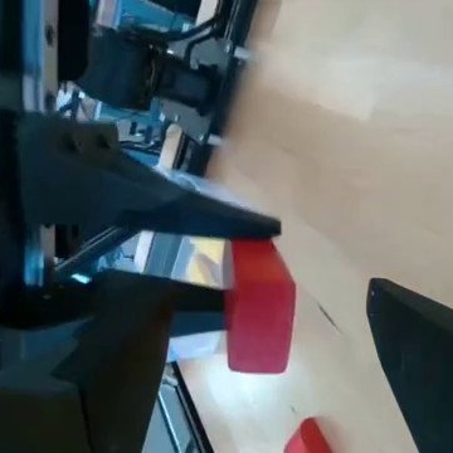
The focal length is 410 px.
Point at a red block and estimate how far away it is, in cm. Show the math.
Pixel: (261, 297)
Edges: (227, 307), (295, 307)
Size in pixels = 295 − 227 = 68 px
Actual size ≈ 1.8 cm
Depth = focal length × actual size ÷ size in pixels = 410 × 1.8 ÷ 68 = 10.9 cm
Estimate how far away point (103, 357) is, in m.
0.064
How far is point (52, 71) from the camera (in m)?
0.132
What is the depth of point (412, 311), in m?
0.085
